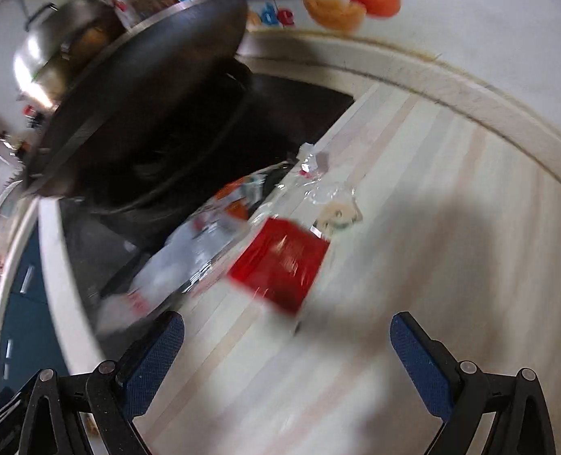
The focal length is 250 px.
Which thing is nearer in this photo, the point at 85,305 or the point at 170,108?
the point at 170,108

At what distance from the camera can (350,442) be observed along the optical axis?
4.95 inches

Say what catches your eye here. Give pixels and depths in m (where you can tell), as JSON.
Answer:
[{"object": "white printed plastic bag", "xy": [183, 259], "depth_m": 0.206}, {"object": "steel pot", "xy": [57, 52]}, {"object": "pale wooden counter", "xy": [430, 218], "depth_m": 0.177}, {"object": "red plastic wrapper", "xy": [282, 265], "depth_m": 0.181}]

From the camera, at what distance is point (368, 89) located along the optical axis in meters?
0.260

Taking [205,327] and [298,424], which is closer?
[298,424]

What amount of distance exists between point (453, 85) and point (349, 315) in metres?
0.257

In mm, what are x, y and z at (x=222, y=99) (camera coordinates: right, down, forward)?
(-54, -120, 208)

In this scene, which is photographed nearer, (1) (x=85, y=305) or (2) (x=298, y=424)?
(2) (x=298, y=424)

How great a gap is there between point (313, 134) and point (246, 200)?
10.1 centimetres

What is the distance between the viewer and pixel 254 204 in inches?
8.49

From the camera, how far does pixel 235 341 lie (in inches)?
7.17

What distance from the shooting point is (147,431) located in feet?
0.532

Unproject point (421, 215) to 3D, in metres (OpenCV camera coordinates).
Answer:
(0.114, -0.011, 0.181)

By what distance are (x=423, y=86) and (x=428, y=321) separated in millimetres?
247

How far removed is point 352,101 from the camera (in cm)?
25.5

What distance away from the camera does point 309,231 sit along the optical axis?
0.647 feet

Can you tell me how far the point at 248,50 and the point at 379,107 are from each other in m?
0.262

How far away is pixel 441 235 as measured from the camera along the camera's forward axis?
0.169 m
